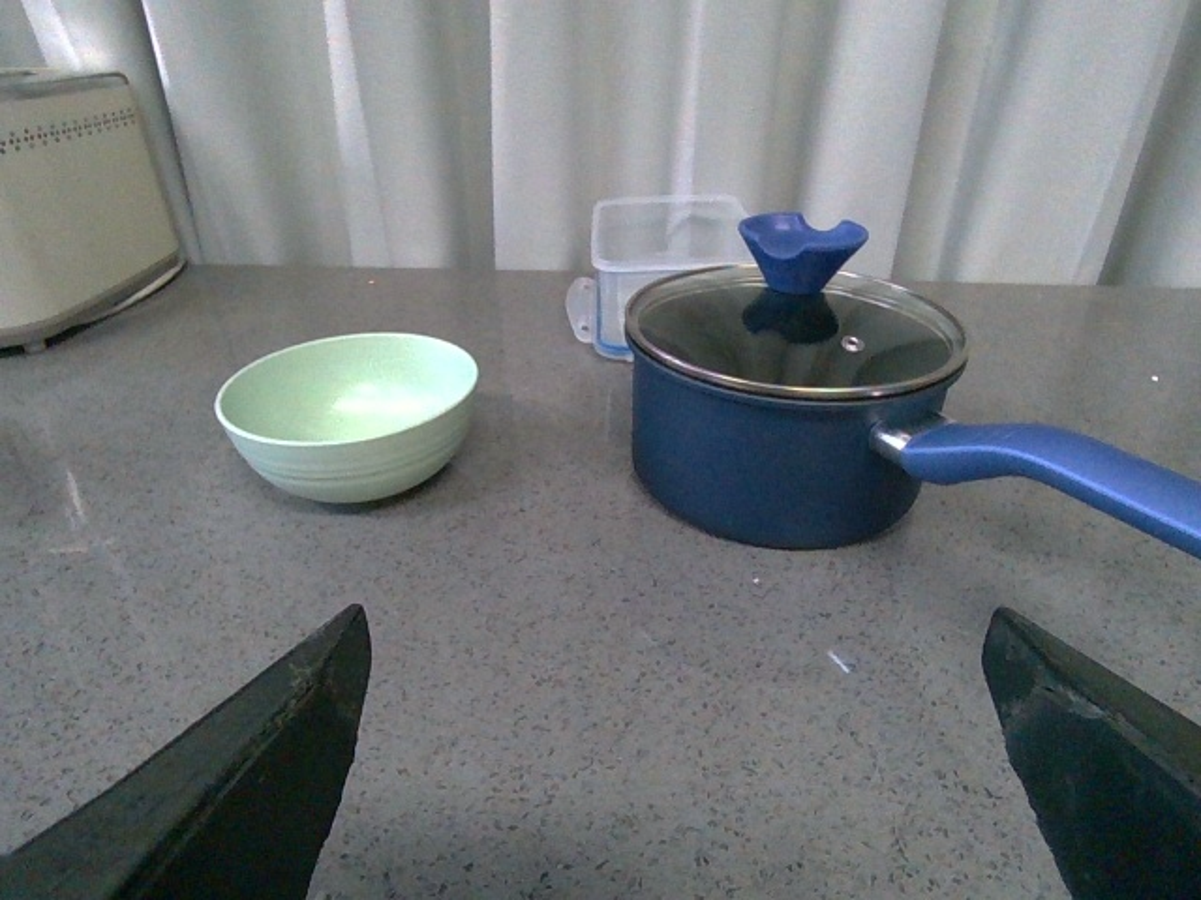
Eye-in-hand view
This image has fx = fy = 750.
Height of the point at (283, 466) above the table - 4.2 cm.
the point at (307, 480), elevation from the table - 3.4 cm.
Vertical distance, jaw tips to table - 15.7 cm.
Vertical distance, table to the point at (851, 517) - 2.0 cm.
